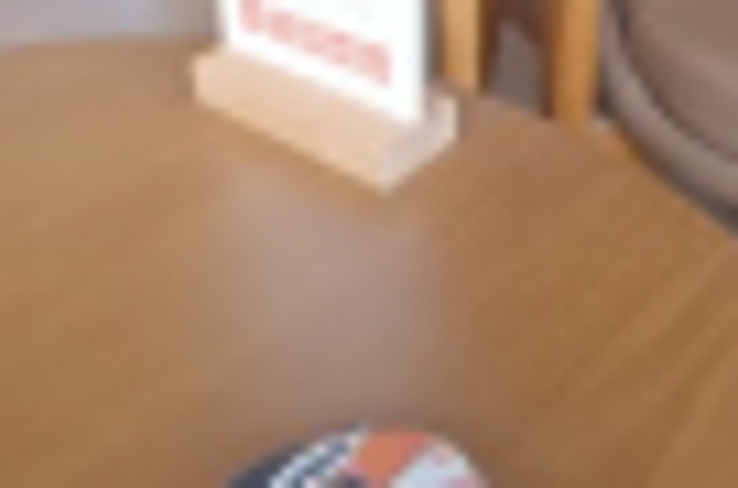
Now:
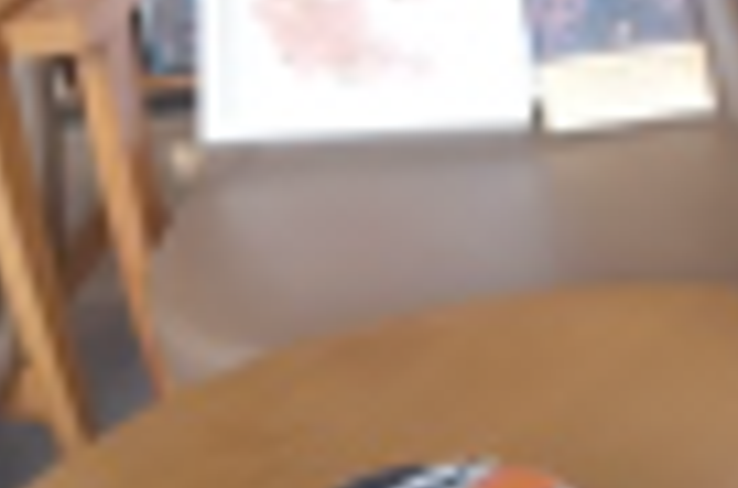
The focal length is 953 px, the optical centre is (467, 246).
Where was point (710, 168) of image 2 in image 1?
out of view
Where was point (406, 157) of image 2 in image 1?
out of view
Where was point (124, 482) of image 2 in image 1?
out of view
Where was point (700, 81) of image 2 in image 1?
out of view
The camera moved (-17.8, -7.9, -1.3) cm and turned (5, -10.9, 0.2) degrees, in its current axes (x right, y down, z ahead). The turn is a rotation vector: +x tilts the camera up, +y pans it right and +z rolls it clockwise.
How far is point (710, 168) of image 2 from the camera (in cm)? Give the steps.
In image 1: out of view, so can't triangulate
Estimated depth ≈ 73.5 cm
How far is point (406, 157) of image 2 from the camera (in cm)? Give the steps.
In image 1: out of view, so can't triangulate
Estimated depth ≈ 79.5 cm
